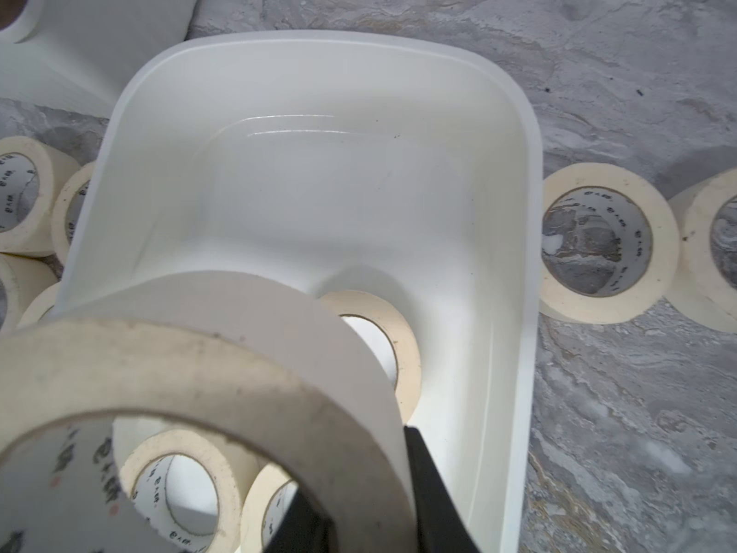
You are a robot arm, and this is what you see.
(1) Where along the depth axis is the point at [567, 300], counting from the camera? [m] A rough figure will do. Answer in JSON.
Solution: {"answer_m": 0.24}
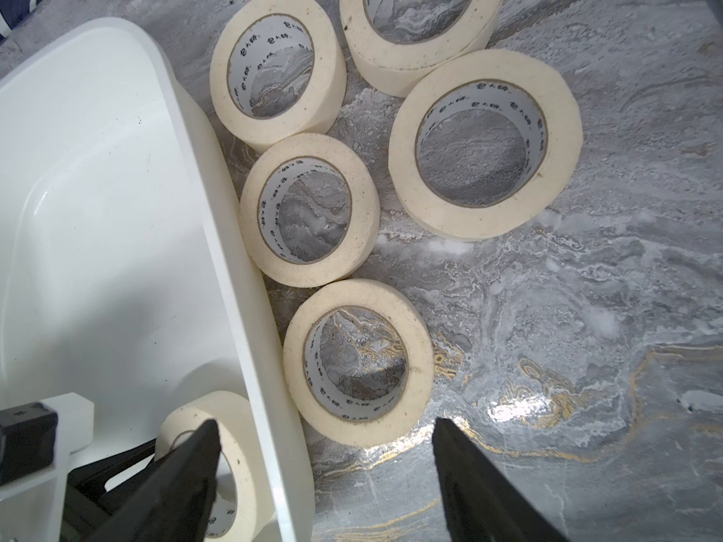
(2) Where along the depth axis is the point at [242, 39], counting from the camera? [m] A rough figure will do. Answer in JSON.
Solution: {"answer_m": 0.25}
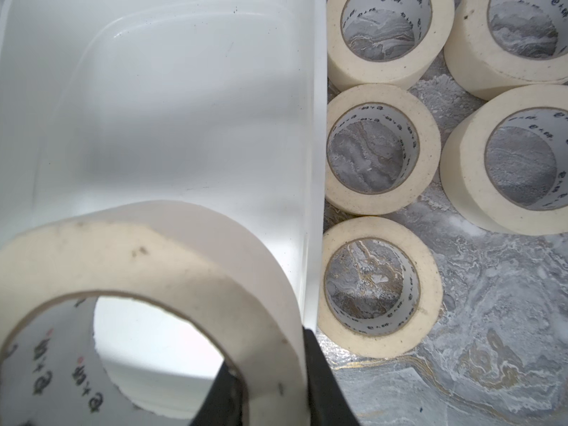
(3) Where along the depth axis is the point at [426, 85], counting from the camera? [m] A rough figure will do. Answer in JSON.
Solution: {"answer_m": 0.26}
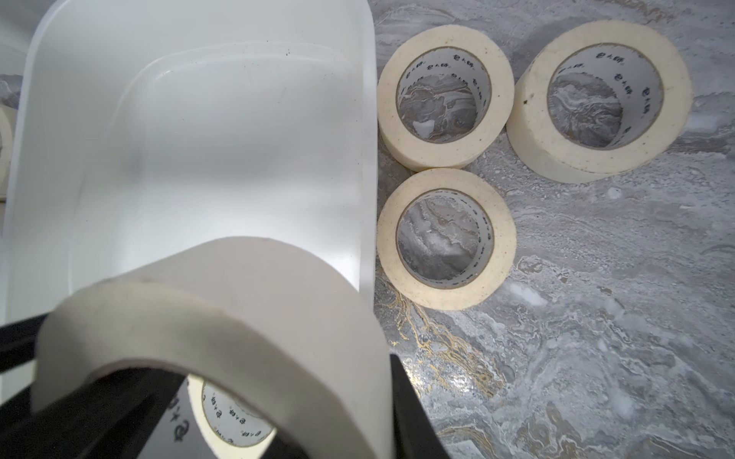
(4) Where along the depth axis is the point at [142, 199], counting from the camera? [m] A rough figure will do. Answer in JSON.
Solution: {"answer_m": 0.31}
